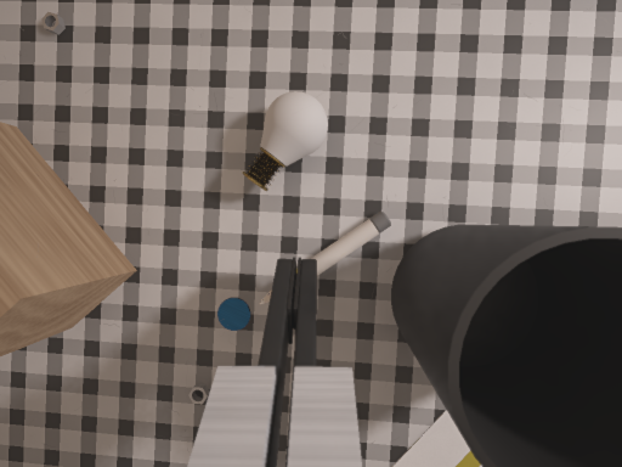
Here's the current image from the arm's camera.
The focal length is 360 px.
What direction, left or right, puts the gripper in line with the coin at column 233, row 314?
left
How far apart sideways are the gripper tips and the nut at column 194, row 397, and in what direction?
0.061 metres left
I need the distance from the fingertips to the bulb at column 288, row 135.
0.068 metres
